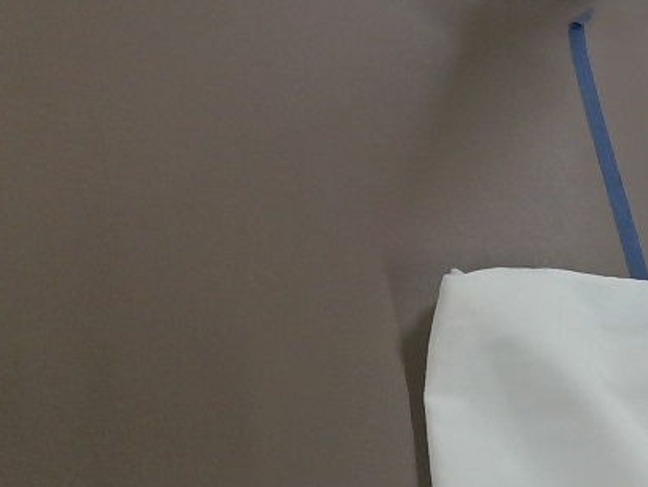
the spot at 105,88 observed depth: 36.6 centimeters
the spot at 421,245 observed depth: 34.7 centimeters
the spot at 360,158 observed depth: 36.4 centimeters
the spot at 585,381 observed depth: 31.6 centimeters
the spot at 282,188 observed depth: 35.2 centimeters
the spot at 74,167 observed depth: 34.6 centimeters
